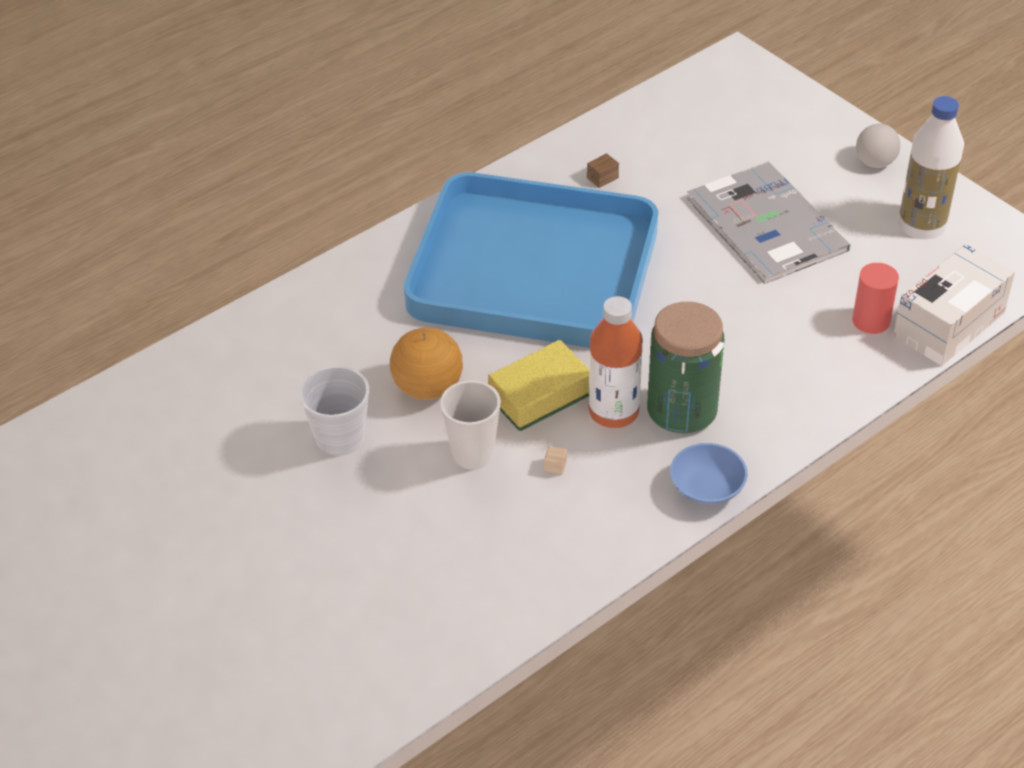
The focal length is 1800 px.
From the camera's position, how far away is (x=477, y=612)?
185.6 centimetres

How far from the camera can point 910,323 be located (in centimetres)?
208.7

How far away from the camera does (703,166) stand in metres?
2.34

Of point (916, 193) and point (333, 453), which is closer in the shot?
point (333, 453)

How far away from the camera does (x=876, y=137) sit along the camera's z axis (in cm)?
229.5

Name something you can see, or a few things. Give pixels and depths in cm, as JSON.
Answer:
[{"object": "block", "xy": [555, 460], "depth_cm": 197.0}, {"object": "cylinder", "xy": [875, 297], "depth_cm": 208.4}]

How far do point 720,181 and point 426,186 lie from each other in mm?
1046

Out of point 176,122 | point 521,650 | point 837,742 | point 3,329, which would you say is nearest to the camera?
point 521,650

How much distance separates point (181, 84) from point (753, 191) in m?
1.56

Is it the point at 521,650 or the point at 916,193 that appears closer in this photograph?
the point at 521,650

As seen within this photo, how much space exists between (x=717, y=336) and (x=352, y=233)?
1354 millimetres

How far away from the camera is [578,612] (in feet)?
6.08

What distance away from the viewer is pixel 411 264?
217.7 centimetres

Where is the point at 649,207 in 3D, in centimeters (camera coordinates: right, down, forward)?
(17.2, -22.1, 224.7)

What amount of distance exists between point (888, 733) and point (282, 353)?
0.99m

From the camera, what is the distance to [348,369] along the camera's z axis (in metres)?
1.99

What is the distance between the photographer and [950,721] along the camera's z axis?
2.46 meters

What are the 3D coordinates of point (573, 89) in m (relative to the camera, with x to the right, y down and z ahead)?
(0.118, -0.565, 3.446)
